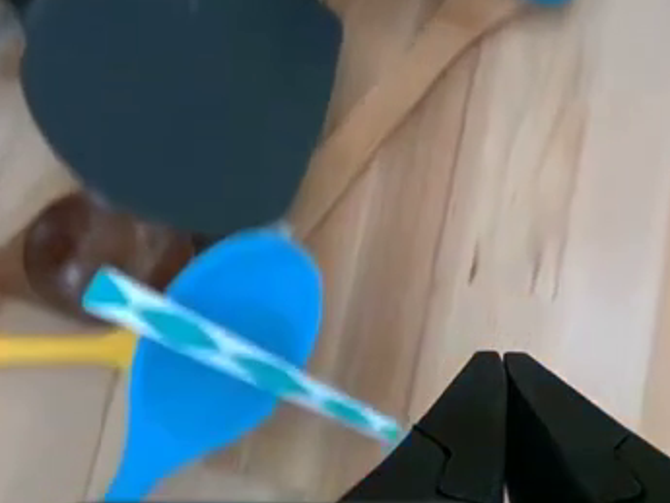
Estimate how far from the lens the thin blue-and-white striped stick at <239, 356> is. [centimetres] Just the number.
22.8

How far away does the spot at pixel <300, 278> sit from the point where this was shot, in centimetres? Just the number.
24.0

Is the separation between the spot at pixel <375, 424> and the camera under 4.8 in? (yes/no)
no

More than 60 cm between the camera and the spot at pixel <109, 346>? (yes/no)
no

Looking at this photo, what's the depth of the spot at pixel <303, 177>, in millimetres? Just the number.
286

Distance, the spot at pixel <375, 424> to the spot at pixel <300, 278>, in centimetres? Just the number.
6.4

